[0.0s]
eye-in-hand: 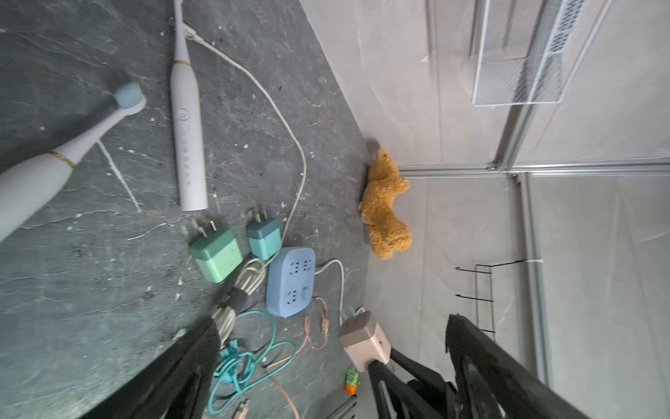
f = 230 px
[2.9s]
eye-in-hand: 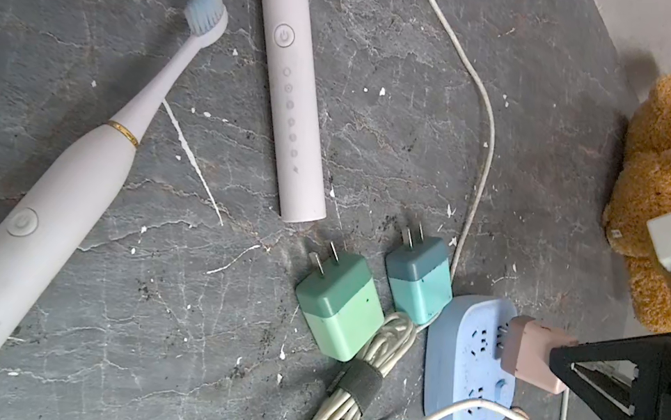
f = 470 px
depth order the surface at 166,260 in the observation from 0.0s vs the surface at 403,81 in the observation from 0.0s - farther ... the surface at 403,81 in the observation from 0.0s
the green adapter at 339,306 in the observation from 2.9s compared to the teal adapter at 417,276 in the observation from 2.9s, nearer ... the green adapter
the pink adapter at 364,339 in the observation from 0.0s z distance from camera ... 23.9 cm
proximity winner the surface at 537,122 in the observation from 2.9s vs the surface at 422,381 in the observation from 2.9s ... the surface at 422,381 in the observation from 2.9s
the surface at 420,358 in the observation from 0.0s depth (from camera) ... 70.4 cm
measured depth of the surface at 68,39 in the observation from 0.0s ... 17.0 cm
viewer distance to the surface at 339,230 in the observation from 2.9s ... 29.2 cm
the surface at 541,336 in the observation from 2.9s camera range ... 33.8 cm
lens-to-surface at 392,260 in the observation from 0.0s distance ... 84.4 cm
